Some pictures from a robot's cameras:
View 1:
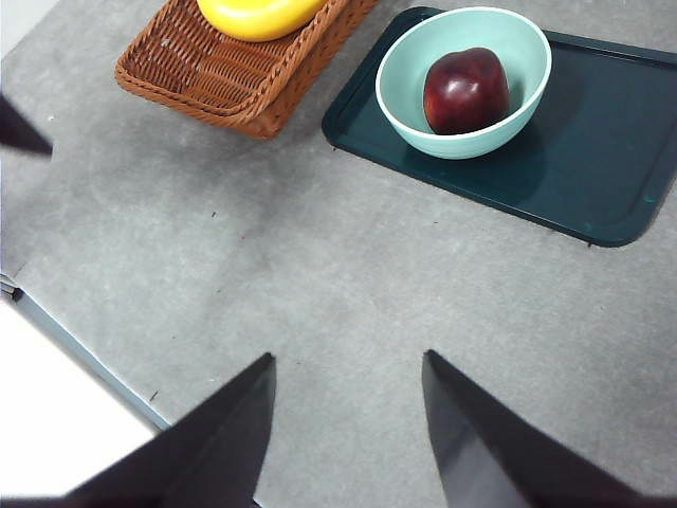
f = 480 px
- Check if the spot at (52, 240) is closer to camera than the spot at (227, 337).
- Nope.
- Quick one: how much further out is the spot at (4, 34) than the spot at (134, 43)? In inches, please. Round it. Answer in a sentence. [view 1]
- The spot at (4, 34) is more remote from the camera than the spot at (134, 43) by 8 inches.
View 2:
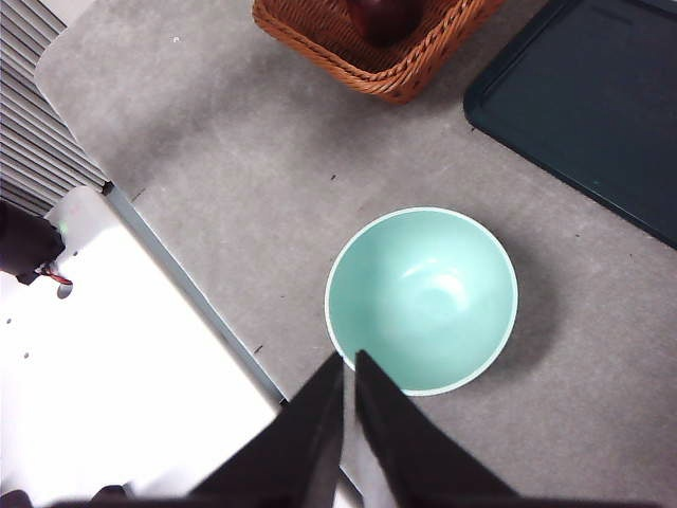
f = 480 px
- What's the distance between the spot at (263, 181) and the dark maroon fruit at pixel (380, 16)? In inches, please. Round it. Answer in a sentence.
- The straight-line distance between the spot at (263, 181) and the dark maroon fruit at pixel (380, 16) is 7 inches.
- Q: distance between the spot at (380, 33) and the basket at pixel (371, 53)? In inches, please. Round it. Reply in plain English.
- Straight-line distance, the spot at (380, 33) to the basket at pixel (371, 53): 1 inch.
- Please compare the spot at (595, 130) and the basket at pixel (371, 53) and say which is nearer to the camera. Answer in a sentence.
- Measured from the camera, the closer of the spot at (595, 130) and the basket at pixel (371, 53) is the spot at (595, 130).
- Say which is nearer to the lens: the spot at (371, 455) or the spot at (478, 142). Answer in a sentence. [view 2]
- Checking the spot at (371, 455) against the spot at (478, 142), the one with less depth is the spot at (371, 455).
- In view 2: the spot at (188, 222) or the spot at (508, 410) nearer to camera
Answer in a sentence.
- Between the spot at (508, 410) and the spot at (188, 222), the nearer to the camera turns out to be the spot at (508, 410).
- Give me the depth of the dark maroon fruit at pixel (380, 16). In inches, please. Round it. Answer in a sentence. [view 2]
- From the lens, the dark maroon fruit at pixel (380, 16) is about 16 inches away.
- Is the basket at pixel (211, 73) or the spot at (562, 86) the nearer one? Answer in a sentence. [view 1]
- Of the basket at pixel (211, 73) and the spot at (562, 86), nearest the camera position is the spot at (562, 86).
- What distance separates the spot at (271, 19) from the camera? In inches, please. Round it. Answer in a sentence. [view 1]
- The spot at (271, 19) appears at a camera distance of 18 inches.
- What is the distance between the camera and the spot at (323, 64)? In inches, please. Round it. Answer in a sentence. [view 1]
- The spot at (323, 64) sits 18 inches from the camera.
